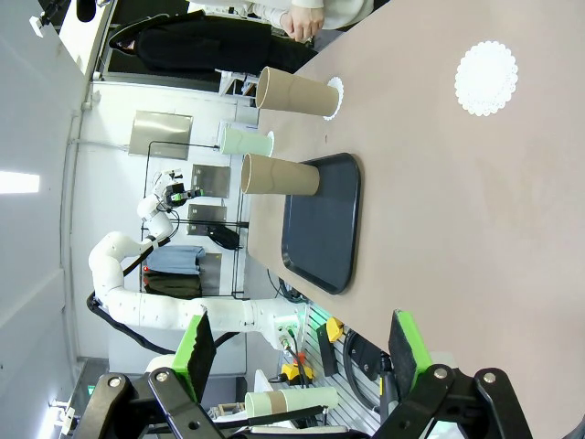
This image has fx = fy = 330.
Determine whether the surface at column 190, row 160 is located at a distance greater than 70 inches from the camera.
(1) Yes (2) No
1
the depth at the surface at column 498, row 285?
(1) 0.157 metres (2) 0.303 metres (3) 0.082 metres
2
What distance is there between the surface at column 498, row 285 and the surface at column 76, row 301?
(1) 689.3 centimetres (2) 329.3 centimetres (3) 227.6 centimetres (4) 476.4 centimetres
4
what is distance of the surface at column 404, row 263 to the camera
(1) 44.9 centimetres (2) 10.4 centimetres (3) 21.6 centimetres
1
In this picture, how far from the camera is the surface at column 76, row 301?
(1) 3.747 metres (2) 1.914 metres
1
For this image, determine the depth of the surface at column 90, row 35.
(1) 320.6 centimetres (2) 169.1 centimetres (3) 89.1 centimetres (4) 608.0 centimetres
1
